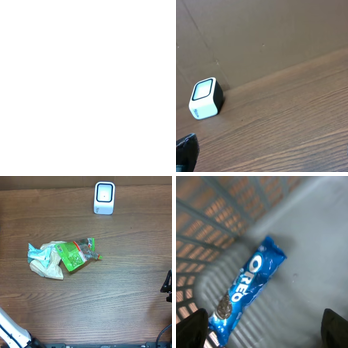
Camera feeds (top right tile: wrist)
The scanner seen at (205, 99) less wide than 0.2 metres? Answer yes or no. Yes.
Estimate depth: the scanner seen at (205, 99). Estimated at 49 centimetres.
